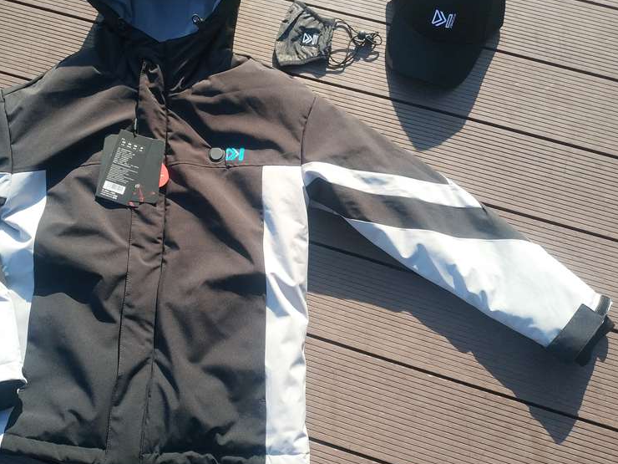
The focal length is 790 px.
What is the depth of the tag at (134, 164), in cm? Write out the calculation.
Endpoints: (137, 133), (123, 205)
Real size ≈ 11.5 cm
Apparent size = √((137 - 123)² + (205 - 133)²) = 73 px
Depth = focal length × real size / apparent size = 790 × 11.5 / 73 = 124.5 cm
